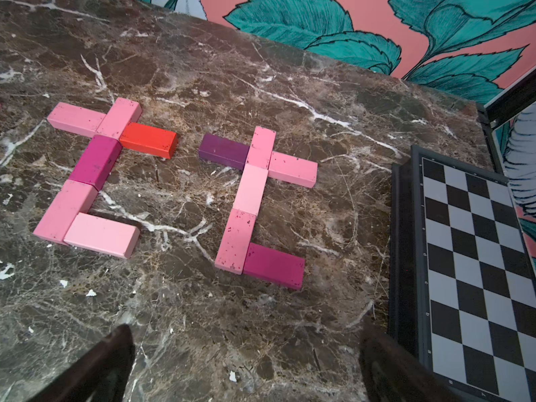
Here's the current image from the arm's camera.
Horizontally, the magenta block seen at [92, 171] is offset from the gripper to the left.
Aligning the fingers with the red block seen at [143, 138], as seen in the wrist camera, takes a vertical move of 1.4 in up.
Relative to where the jaws point in the wrist view, the black-and-white checkered board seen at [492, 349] is 4.2 in down.
The light pink block seen at [101, 235] lies ahead of the gripper tips, along the gripper axis, by 4.8 in.
The left-right offset of the light pink block seen at [101, 235] with respect to the end effector is 5.6 in left.
In the eye-in-hand camera, the up/down gap between the gripper's aim and the magenta block seen at [92, 171] is 0.4 in up.
Looking down the gripper's axis, the fingertips are behind the black-and-white checkered board by 2.6 in.
